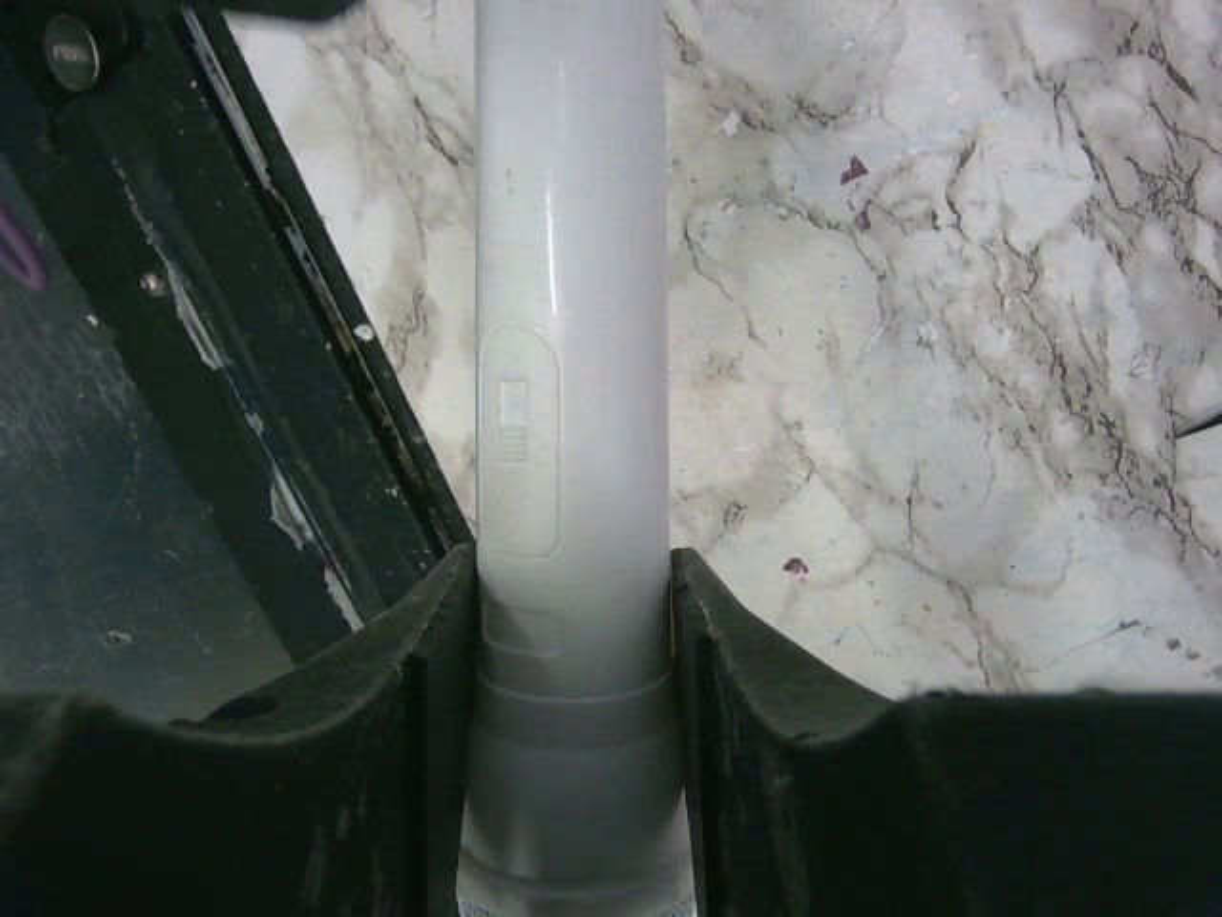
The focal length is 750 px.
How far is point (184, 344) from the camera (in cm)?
37.0
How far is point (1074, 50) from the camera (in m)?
0.223
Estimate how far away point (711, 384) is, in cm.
29.4
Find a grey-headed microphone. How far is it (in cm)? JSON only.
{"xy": [569, 383], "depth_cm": 11.6}
